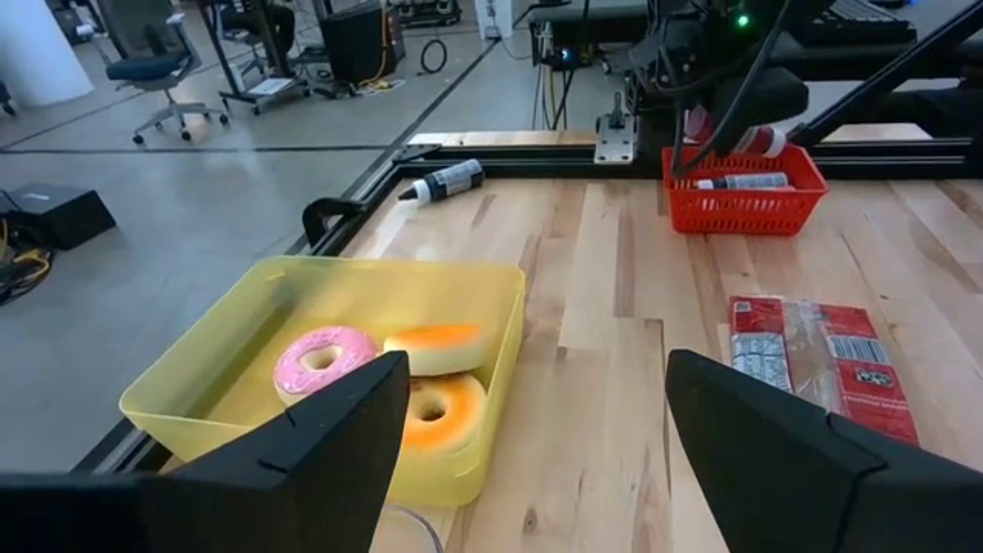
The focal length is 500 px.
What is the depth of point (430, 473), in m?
0.298
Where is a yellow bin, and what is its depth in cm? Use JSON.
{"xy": [200, 400], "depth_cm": 39.2}
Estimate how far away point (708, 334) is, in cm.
41.8
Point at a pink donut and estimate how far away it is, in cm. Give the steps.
Pixel: (332, 351)
Opposite edges: (276, 380), (364, 334)
Apparent size = √((364 - 276)² + (380 - 334)²) = 99 px
Physical size ≈ 7.6 cm
Distance = focal length · physical size / apparent size = 500 · 7.6 / 99 = 38.4 cm
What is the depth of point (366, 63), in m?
4.526
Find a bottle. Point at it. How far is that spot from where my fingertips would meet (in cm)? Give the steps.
Where the fingertips would meet: at (542, 368), depth ≈ 11.0 cm
Bottle: at (455, 178), depth ≈ 66.4 cm
Forward = object depth - fingertip depth = 66.4 - 11.0 = 55.4 cm
Right of the fingertips ≈ -6.4 cm
Down from the fingertips ≈ -15.6 cm
Total distance = √(forward² + right² + down²) = √(55.4² + (-6.4)² + (-15.6)²) = 57.9 cm
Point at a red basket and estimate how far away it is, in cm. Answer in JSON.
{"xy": [748, 212], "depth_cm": 50.5}
